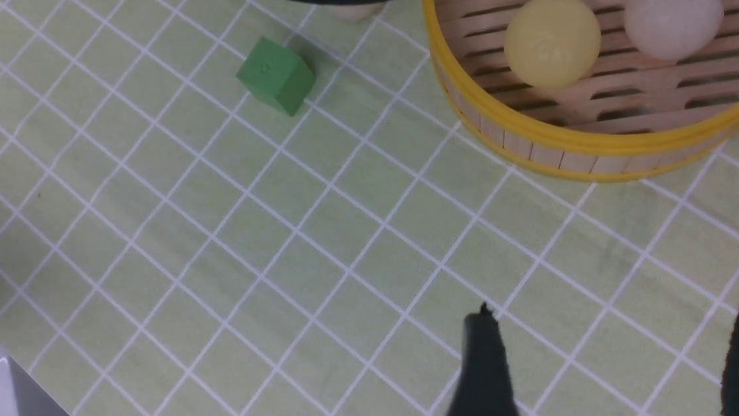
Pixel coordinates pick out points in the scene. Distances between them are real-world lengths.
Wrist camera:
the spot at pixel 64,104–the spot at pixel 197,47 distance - 11.8 centimetres
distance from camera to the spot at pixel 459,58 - 38.9 centimetres
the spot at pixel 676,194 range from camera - 36.7 centimetres
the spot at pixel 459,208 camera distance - 39.4 centimetres
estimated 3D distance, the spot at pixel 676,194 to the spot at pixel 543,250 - 8.7 centimetres
